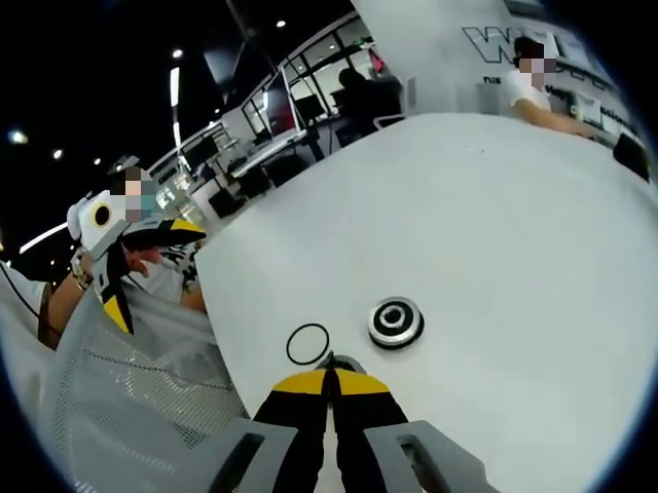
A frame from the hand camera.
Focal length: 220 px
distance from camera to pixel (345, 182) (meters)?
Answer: 0.434 m
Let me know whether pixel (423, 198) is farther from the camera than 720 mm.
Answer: no
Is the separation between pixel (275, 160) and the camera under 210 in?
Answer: yes
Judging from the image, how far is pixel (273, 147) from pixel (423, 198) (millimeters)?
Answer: 498 mm
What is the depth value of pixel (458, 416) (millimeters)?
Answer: 99 mm
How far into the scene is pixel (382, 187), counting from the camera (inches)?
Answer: 14.1 in
